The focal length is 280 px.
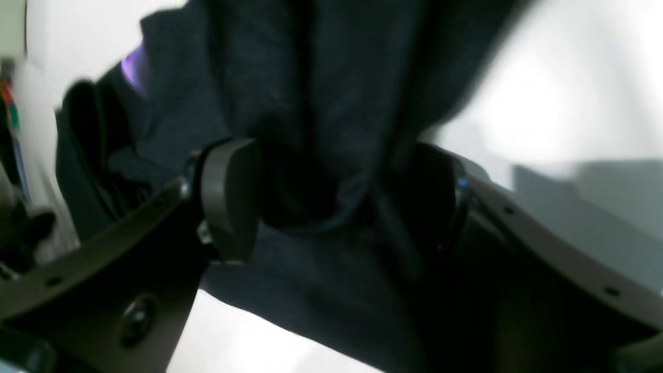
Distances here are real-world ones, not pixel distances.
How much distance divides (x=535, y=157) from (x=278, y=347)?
185 millimetres

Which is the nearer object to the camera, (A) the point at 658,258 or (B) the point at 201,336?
(A) the point at 658,258

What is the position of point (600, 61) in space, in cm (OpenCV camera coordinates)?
(7.6, -3.6, 7.9)

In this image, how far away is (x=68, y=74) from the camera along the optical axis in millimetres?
322

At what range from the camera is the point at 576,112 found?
84 millimetres

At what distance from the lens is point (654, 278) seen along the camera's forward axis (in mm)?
82

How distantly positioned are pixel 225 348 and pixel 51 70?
1.353 ft

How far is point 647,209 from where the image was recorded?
3.14 inches

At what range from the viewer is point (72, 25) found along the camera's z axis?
29.1 centimetres

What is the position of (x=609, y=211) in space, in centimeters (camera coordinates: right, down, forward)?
(8.4, 0.7, 8.5)

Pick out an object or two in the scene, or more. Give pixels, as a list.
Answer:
- T-shirt (321,103)

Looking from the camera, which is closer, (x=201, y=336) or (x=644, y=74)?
(x=644, y=74)

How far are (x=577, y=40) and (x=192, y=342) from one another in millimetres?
334

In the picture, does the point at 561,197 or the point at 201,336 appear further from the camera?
the point at 201,336

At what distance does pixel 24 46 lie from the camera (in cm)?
41.2

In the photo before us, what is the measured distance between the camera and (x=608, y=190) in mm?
84

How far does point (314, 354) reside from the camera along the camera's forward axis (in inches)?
6.76
